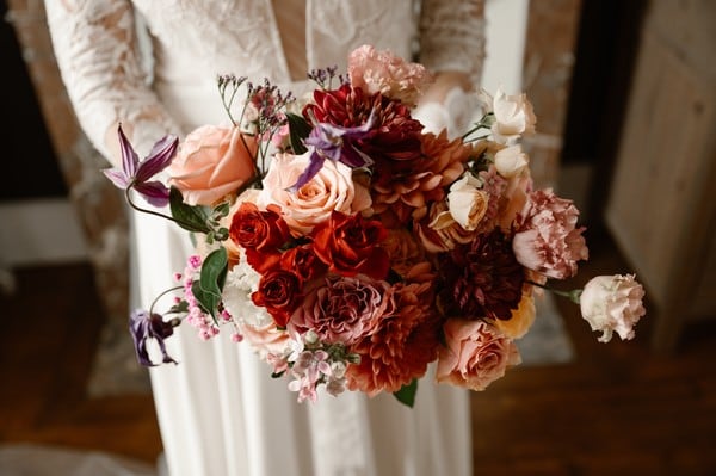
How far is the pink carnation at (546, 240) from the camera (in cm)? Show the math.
Edge pixels: (549, 190), (549, 278)
Real size ≈ 8.1 cm
Size in pixels = 278 - 190 = 88 px
Focal length ≈ 690 px
Depth = focal length × real size / size in pixels = 690 × 8.1 / 88 = 63.5 cm
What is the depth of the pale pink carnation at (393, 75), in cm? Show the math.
Edge pixels: (347, 60), (426, 85)
Real size ≈ 7.8 cm
Size in pixels = √((426 - 347)² + (85 - 60)²) = 83 px
Depth = focal length × real size / size in pixels = 690 × 7.8 / 83 = 64.8 cm
